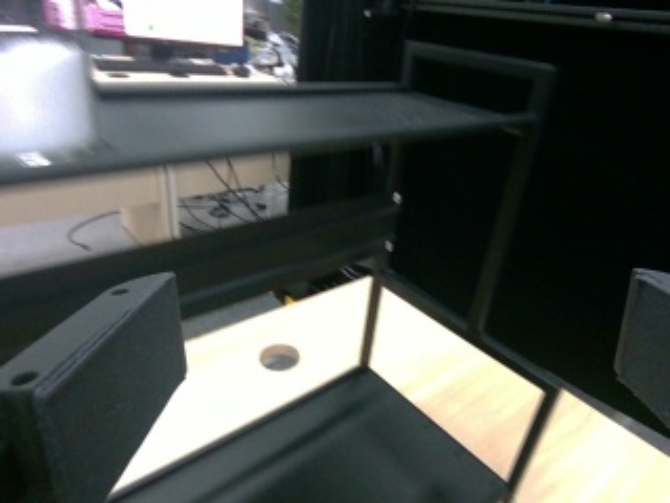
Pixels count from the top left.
What distance is the spot at pixel (310, 348) from the camera at (meters)? No need to be exact.
0.56 m

What distance is the spot at pixel (206, 470) from the camera at (meters)? No need to be exact.
0.39 m

What distance is the spot at pixel (545, 468) from the camera at (meters)? No need to be exact.
0.42 m

